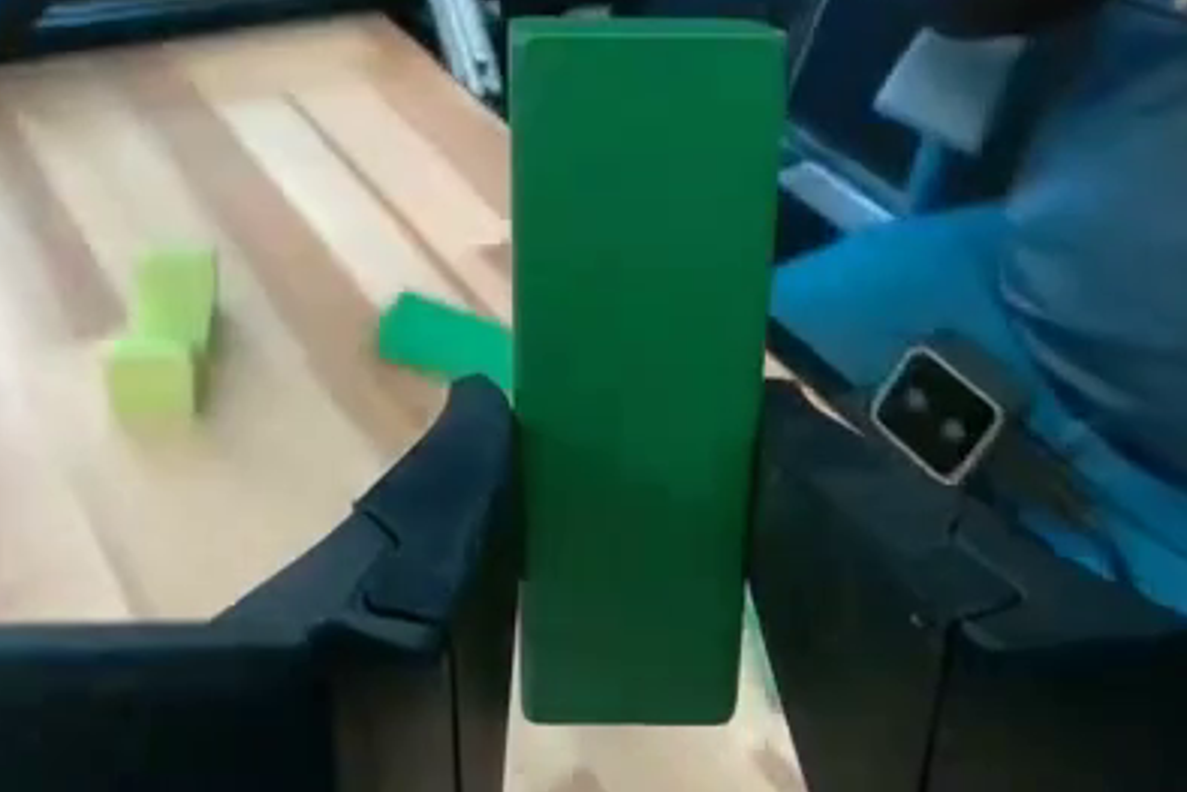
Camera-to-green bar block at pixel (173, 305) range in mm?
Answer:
363
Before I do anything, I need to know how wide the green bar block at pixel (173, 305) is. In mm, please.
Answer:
30
